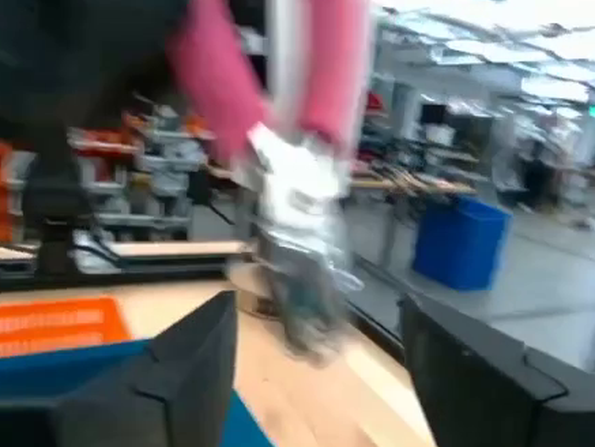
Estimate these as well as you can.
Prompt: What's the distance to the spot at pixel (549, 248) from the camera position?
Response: 4.97 m

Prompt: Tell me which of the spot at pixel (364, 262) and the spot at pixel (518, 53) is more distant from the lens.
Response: The spot at pixel (518, 53)

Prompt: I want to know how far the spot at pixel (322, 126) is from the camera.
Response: 0.12 m

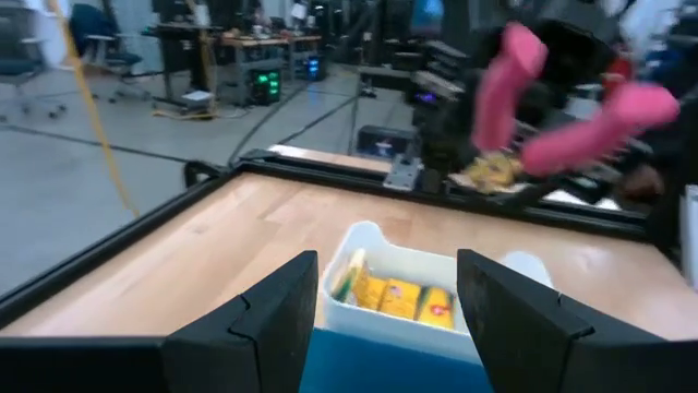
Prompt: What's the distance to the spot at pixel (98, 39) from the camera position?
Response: 4.10 m

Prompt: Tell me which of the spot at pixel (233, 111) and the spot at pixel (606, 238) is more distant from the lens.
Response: The spot at pixel (233, 111)

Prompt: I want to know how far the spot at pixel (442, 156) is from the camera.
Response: 0.60 m

